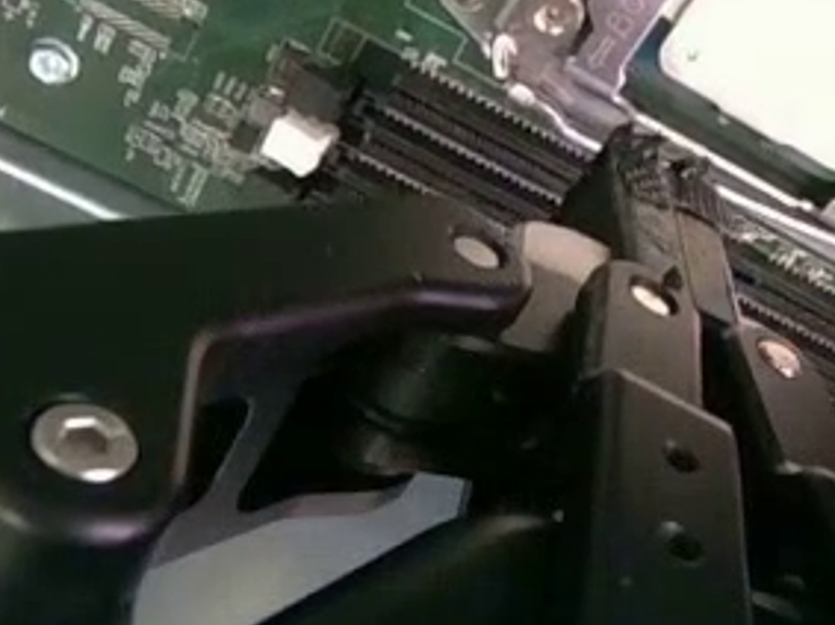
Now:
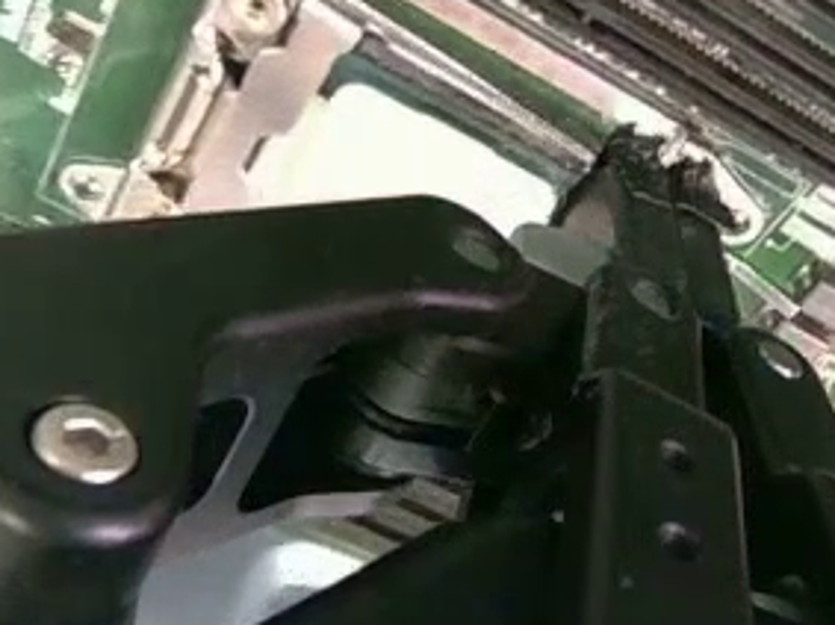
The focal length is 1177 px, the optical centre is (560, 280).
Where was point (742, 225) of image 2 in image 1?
out of view
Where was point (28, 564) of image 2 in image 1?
on the gripper
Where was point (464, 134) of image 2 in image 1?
out of view
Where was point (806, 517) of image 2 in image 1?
on the gripper
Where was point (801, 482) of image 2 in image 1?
on the gripper
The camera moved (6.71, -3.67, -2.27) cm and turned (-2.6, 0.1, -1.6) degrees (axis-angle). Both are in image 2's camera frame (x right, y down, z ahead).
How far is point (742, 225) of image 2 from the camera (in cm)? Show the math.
Match in image 1: out of view, so can't triangulate
Estimated depth ≈ 19.2 cm
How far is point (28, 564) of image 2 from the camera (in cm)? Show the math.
Match in image 1: it moves with the camera, so can't triangulate
Estimated depth ≈ 6.5 cm
